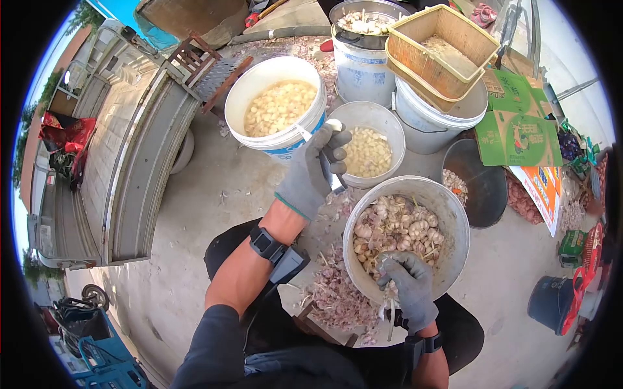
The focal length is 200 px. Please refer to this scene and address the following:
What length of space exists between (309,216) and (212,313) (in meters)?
0.218

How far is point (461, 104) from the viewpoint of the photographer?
0.555 metres

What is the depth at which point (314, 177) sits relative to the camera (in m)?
0.293

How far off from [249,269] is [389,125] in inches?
23.34

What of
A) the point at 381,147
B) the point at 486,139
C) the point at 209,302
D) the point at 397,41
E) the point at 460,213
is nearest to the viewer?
the point at 209,302

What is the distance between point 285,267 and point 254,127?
0.508 metres

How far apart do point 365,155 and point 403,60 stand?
395 millimetres

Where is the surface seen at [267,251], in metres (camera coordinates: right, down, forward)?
(-0.075, 0.086, 0.284)

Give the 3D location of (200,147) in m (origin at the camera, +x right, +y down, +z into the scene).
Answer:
(-0.667, -0.271, 0.980)

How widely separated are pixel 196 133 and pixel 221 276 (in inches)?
41.63

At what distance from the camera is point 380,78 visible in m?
0.593

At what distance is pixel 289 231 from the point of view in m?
0.296

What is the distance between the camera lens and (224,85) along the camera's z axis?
0.711 meters

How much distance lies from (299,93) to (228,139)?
20.35 inches

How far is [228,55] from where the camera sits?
1.079 metres

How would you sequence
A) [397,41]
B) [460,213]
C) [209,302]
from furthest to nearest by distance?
1. [460,213]
2. [397,41]
3. [209,302]

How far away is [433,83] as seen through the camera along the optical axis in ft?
1.174

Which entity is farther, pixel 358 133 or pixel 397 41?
pixel 358 133

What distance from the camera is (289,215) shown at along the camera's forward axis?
0.959ft

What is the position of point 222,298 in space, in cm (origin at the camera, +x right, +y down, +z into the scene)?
(-15.0, 16.4, 25.8)

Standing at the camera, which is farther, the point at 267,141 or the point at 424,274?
the point at 267,141

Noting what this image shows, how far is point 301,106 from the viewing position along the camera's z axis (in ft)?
2.024

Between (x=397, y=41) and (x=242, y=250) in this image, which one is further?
(x=397, y=41)
